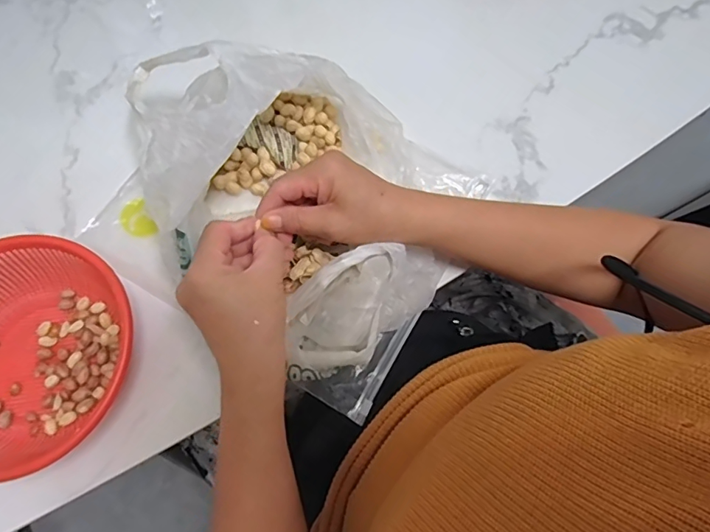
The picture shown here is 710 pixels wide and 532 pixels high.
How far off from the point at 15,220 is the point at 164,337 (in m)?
0.19

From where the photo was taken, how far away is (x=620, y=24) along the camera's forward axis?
524 millimetres

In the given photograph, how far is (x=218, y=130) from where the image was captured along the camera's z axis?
0.35 metres

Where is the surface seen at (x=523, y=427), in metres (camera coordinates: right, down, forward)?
(0.088, 0.085, 0.260)

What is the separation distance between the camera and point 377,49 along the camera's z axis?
0.61 metres

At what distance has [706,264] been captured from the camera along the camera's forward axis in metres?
0.31

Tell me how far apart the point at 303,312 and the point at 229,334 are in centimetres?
7.9

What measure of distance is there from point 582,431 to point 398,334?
0.19m

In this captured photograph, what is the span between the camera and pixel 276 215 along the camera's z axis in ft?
1.22

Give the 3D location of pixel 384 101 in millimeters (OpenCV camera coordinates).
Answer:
(38, -218, 647)

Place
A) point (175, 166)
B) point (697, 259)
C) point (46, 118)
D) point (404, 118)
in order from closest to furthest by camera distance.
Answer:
point (697, 259), point (175, 166), point (46, 118), point (404, 118)

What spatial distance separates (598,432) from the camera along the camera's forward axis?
0.773 feet

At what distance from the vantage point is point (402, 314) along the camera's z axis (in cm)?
40.4

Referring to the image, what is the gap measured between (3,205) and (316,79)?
1.047ft

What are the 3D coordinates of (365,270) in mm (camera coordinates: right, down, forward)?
(7, 4, 362)

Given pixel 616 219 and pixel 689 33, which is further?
pixel 689 33

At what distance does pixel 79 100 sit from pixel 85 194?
0.11 metres

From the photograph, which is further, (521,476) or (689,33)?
(689,33)

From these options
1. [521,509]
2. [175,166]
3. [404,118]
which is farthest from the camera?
[404,118]

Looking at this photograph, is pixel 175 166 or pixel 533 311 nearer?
pixel 175 166

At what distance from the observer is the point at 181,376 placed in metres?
0.41

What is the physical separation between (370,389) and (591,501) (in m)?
0.20

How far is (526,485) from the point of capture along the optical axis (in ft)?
0.78
